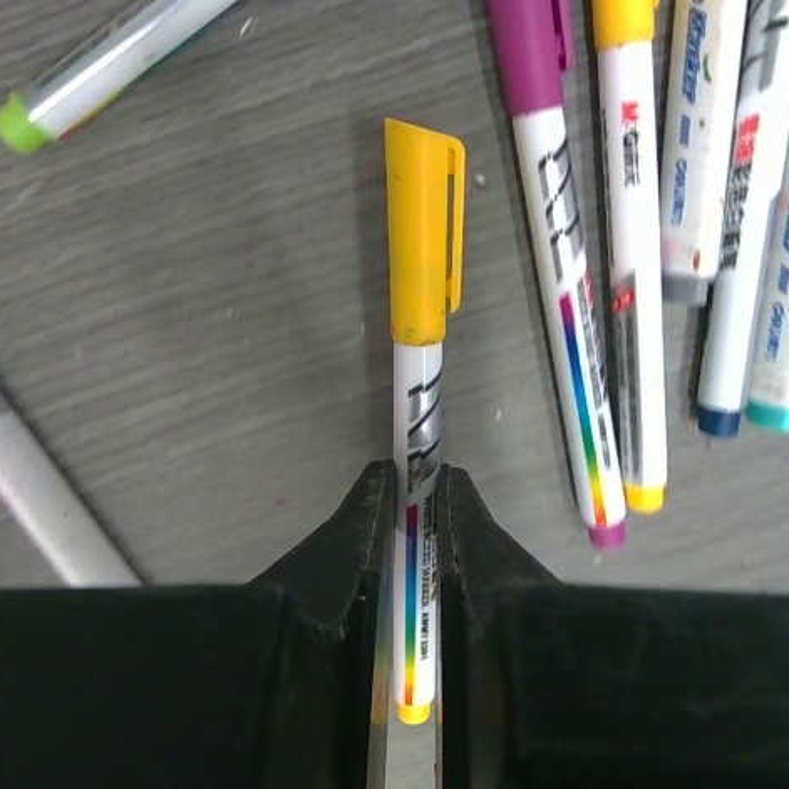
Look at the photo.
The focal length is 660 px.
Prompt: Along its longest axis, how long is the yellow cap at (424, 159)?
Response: roughly 0.039 m

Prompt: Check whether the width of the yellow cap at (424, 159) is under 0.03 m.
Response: yes

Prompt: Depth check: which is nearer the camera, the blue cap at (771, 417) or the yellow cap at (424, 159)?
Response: the yellow cap

